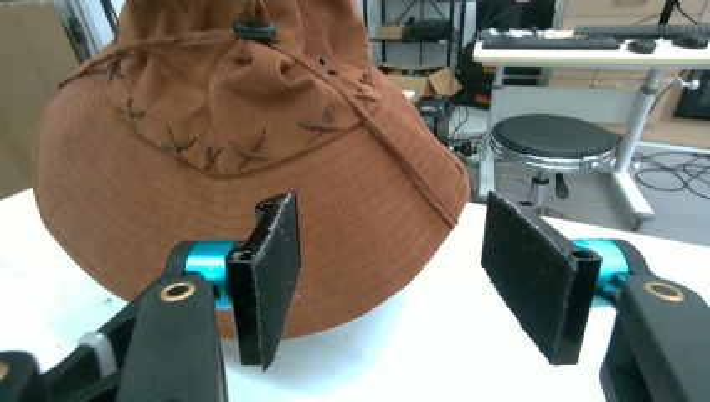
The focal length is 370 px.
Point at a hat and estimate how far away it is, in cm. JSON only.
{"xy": [250, 143], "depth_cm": 20.5}
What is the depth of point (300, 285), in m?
0.20
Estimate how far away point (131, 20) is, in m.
0.23
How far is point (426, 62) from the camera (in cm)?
305.8
